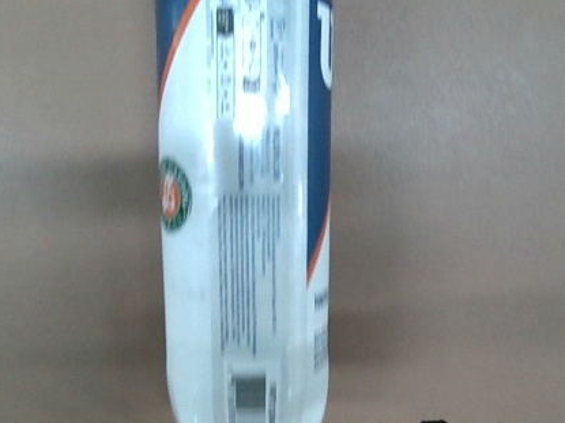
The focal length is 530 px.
**Camera distance of the can at (245, 204) (inches)? A rough figure will do.**
Seen from the camera, the can at (245, 204) lies at a depth of 8 inches.

**Work out how far pixel (324, 280) is from the camera's viewpoint. Report lengths in inches. A rough figure will do.**
The distance from the camera to pixel (324, 280) is 9 inches.

**How far is pixel (23, 317) from where the picture was taken (inches)? A rough figure will do.**
The distance from the camera to pixel (23, 317) is 12 inches.

**whether pixel (213, 57) is farther from the viewer than pixel (533, 177)
(yes/no)**
No.

**Not the pixel distance, the real one: how far is the can at (245, 204) from pixel (213, 57) (inches)? A rough figure will do.**
Measured point to point, the can at (245, 204) and pixel (213, 57) are 2 inches apart.

**How far into the scene is pixel (462, 358), counting from the camera (inches)? A rough figure will do.**
The estimated depth of pixel (462, 358) from the camera is 11 inches.

**How far away does pixel (105, 272) sit from the point where this was shot (inches)? A rough figure will do.**
In this image, the depth of pixel (105, 272) is roughly 11 inches.

